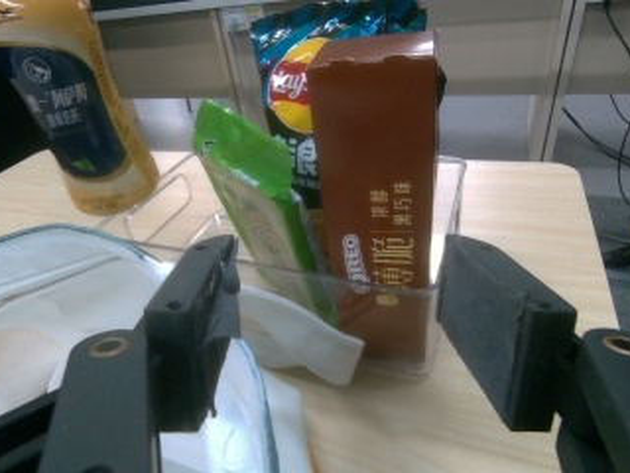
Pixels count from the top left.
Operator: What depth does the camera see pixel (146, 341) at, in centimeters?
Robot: Roughly 6.5 centimeters
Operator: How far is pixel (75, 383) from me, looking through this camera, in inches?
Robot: Roughly 2.2 inches
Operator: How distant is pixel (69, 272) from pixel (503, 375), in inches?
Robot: Roughly 8.4 inches
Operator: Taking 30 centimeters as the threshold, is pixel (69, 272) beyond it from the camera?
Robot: No
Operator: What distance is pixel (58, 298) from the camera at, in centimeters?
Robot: Roughly 24.6 centimeters
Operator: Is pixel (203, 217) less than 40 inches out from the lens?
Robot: Yes
